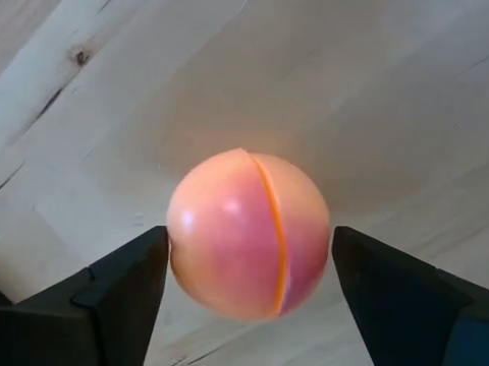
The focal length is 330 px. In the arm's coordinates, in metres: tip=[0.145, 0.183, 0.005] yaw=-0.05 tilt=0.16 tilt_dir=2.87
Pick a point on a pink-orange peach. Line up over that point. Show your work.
Pink-orange peach: at (249, 212)
Where the gripper would land: (257, 244)
Gap right in the picture ~ -0.002 m
Gap up in the picture ~ 0.016 m
Picture right, in the arm's axes = (cos(yaw), sin(yaw)) = (cos(-0.05), sin(-0.05)) = (0.999, -0.050)
Picture up, in the arm's axes = (-sin(yaw), cos(yaw)) = (0.050, 0.999)
Move = gap right * picture right + gap up * picture up = -0.002 * (0.999, -0.050) + 0.016 * (0.050, 0.999) = (-0.001, 0.016) m
Target = tip + move = (0.145, 0.183) + (-0.001, 0.016) = (0.144, 0.199) m
Length of the move = sqrt((-0.001)**2 + 0.016**2) = 0.016 m
Lined up already (within 0.02 m)? 0.016 < 0.02, so yes
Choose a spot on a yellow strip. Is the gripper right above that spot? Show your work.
Yellow strip: at (273, 201)
Where the gripper would land: (257, 244)
Gap right in the picture ~ 0.005 m
Gap up in the picture ~ 0.019 m
Picture right, in the arm's axes = (cos(yaw), sin(yaw)) = (cos(-0.05), sin(-0.05)) = (0.999, -0.050)
Picture up, in the arm's axes = (-sin(yaw), cos(yaw)) = (0.050, 0.999)
Move = gap right * picture right + gap up * picture up = 0.005 * (0.999, -0.050) + 0.019 * (0.050, 0.999) = (0.006, 0.019) m
Target = tip + move = (0.145, 0.183) + (0.006, 0.019) = (0.151, 0.202) m
Length of the move = sqrt(0.006**2 + 0.019**2) = 0.01992 m
Lined up (within 0.02 m)? 0.01992 < 0.02, so yes
